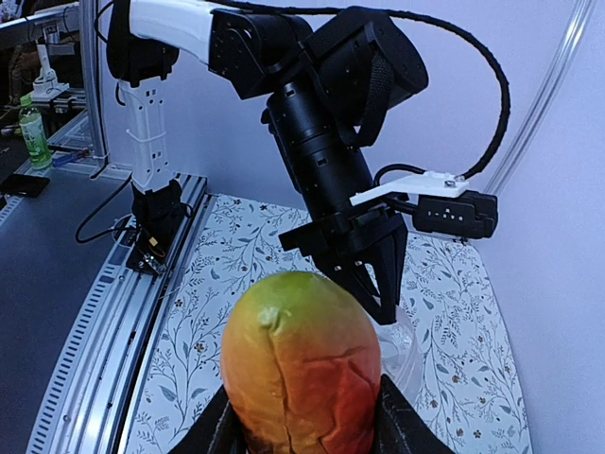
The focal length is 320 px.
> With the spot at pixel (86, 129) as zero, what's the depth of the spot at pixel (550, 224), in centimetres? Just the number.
-32.3
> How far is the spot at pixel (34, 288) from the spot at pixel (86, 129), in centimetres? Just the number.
63.6
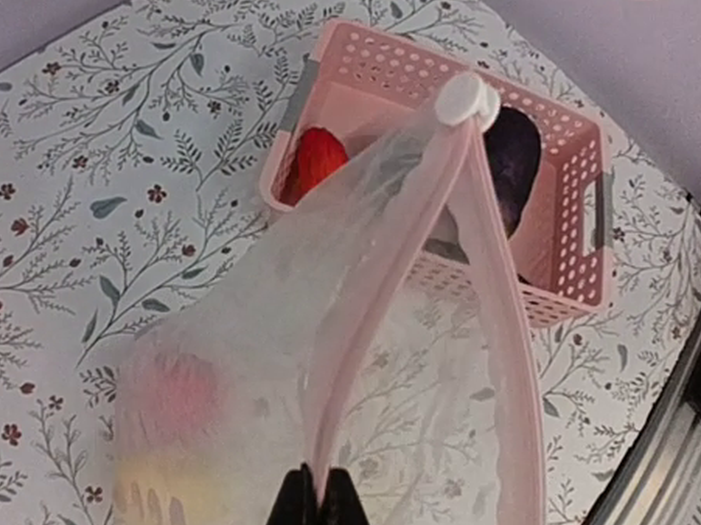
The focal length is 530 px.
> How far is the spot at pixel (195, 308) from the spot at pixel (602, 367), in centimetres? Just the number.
37.9
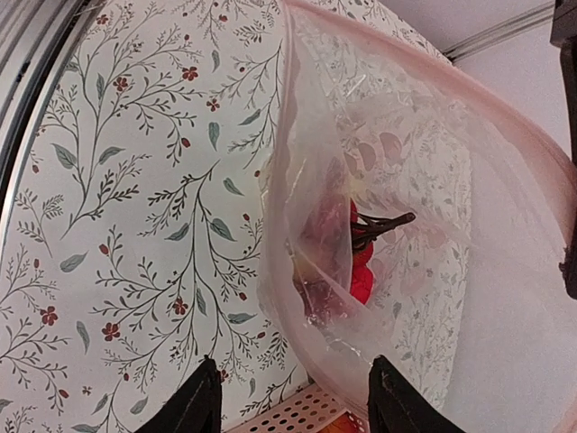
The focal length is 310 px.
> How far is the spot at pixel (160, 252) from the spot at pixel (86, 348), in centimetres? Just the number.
12.2
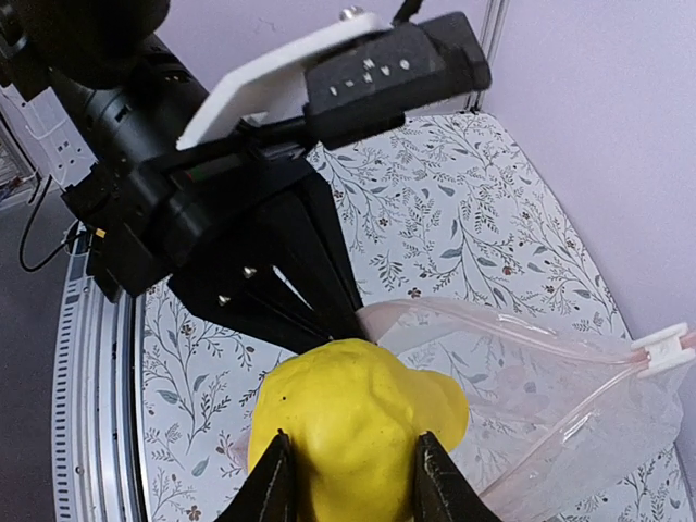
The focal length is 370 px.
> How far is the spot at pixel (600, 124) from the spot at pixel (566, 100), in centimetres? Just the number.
8.8
